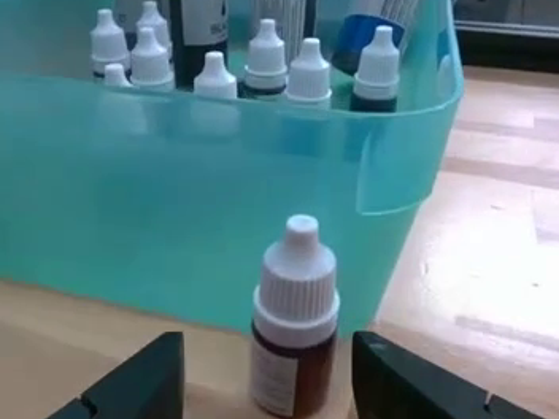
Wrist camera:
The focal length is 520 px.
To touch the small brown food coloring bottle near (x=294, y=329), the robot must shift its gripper 0.1 inches right, 0.3 inches up and 0.2 inches back.
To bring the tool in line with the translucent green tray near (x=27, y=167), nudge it left.
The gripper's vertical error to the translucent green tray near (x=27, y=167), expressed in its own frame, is 1.3 inches up.
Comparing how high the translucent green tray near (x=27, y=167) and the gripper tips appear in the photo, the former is higher.
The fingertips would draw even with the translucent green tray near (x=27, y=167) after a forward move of 1.4 inches.
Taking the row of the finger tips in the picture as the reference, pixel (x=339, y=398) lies below it.
